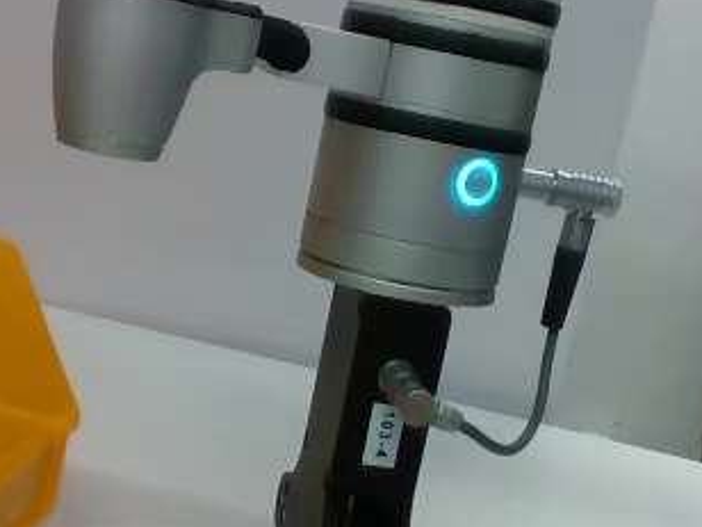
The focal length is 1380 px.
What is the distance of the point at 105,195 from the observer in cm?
83.8

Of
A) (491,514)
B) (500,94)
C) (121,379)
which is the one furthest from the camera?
(121,379)

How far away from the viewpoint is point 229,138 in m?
0.82

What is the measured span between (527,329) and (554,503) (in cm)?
15.1

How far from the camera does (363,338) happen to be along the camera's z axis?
364mm

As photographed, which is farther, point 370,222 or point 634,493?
point 634,493

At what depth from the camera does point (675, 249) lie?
236.9 centimetres

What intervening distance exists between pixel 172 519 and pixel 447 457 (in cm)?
18.6

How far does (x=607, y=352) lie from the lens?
243.3 centimetres

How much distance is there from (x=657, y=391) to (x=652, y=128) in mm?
454

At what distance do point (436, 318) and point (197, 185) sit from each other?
1.563 feet

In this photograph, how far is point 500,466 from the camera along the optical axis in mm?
729

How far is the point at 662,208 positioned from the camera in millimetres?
2368

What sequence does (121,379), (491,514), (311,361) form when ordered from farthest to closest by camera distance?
(311,361)
(121,379)
(491,514)

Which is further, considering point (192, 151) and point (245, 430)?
point (192, 151)

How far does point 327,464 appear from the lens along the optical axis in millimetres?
369

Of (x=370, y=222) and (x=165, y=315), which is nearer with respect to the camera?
(x=370, y=222)

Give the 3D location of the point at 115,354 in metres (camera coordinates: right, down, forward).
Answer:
(-0.134, 0.052, 0.788)

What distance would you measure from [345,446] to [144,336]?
0.48 metres

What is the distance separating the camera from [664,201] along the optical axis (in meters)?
2.37

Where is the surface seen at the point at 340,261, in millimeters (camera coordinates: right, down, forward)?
(-3, -1, 359)

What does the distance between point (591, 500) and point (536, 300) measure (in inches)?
5.83

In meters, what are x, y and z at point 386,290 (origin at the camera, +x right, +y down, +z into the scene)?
(0.009, 0.007, 0.354)
